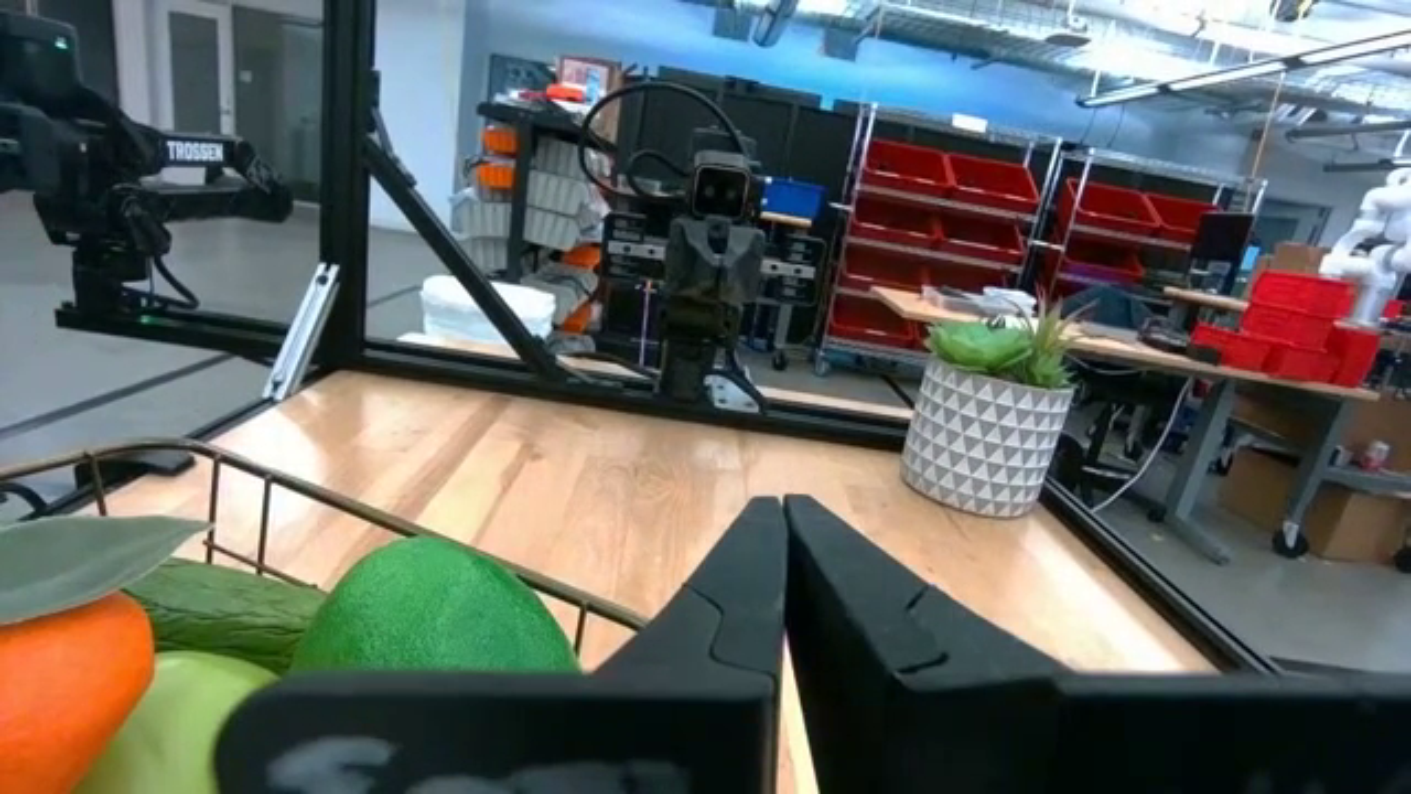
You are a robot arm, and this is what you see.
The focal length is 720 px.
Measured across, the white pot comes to 12.4 centimetres.
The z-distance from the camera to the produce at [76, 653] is 11.8 centimetres.
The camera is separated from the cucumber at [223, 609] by 20.1 centimetres.
